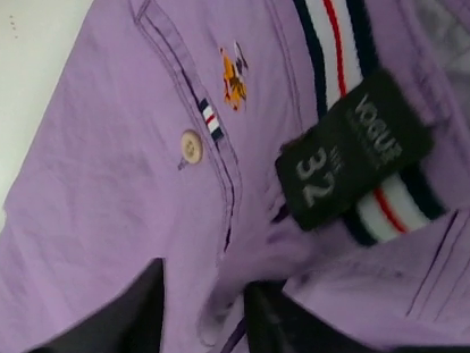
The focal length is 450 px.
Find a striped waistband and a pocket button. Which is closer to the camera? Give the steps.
Striped waistband: pixel (329, 14), depth ≈ 14.2 cm
Pocket button: pixel (190, 144), depth ≈ 22.4 cm
Comparison: 14.2 < 22.4
Answer: striped waistband
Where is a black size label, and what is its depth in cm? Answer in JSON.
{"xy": [353, 151], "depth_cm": 12.6}
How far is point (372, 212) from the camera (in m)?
0.128
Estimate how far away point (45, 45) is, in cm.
27.5
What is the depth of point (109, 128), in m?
0.257
